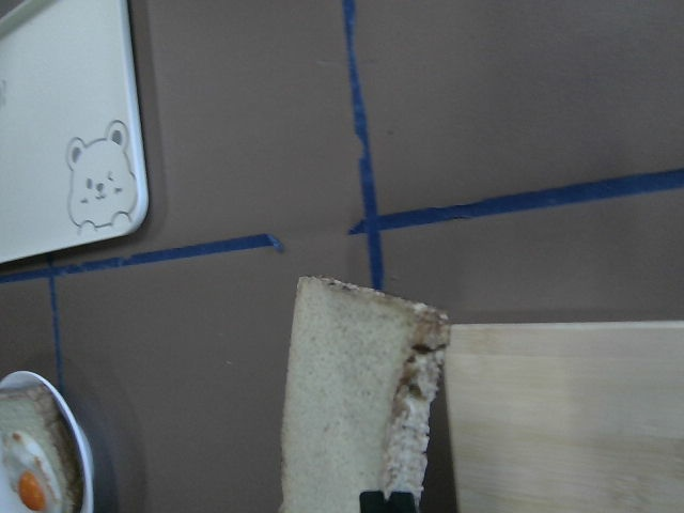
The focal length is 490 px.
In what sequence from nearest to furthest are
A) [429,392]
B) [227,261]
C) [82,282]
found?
[429,392] → [227,261] → [82,282]

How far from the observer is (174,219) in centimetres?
43.6

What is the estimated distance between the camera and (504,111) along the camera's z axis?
0.290 m

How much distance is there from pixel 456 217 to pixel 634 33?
13.2cm

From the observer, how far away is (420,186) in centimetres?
31.8

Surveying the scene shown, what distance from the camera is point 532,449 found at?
0.270 m

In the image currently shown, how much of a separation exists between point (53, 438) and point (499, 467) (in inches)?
16.88

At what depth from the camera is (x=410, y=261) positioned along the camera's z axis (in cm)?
32.2

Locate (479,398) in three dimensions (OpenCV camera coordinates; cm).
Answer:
(7.8, 8.3, 28.5)

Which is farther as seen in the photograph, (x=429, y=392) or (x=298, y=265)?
(x=298, y=265)

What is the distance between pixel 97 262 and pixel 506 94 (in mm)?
411

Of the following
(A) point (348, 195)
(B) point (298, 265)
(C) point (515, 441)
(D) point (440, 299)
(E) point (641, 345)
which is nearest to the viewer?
(E) point (641, 345)

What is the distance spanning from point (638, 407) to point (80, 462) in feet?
1.632

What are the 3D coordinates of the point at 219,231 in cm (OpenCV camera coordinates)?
(-10.2, -1.9, 40.9)

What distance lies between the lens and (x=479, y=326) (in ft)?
0.944

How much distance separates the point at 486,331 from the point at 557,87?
0.468ft

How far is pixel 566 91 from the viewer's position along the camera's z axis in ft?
0.893

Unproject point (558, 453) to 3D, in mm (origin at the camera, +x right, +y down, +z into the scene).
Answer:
(115, 106, 264)

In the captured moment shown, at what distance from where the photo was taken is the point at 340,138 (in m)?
0.347

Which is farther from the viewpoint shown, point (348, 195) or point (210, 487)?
point (210, 487)

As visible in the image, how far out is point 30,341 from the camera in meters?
0.565

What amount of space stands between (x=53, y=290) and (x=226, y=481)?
0.961 feet

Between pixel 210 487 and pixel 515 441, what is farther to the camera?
pixel 210 487
